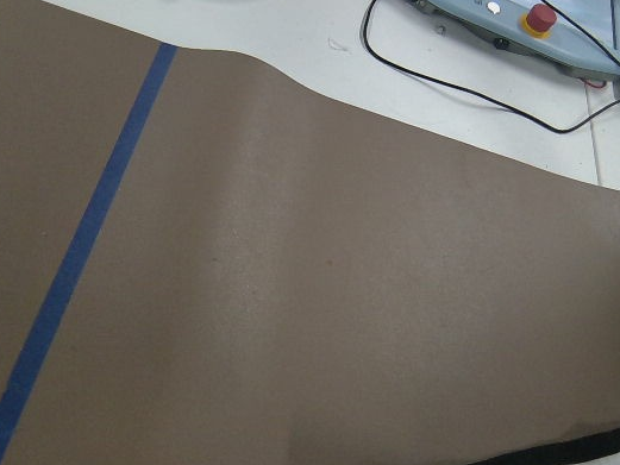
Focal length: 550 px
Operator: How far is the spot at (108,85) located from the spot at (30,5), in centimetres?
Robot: 7.2
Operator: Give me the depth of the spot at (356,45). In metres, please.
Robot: 0.549
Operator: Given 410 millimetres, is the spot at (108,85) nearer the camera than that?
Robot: yes
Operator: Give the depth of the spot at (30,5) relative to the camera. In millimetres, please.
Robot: 328
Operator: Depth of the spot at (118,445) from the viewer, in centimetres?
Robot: 23.2
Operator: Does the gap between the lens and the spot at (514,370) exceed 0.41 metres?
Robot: no
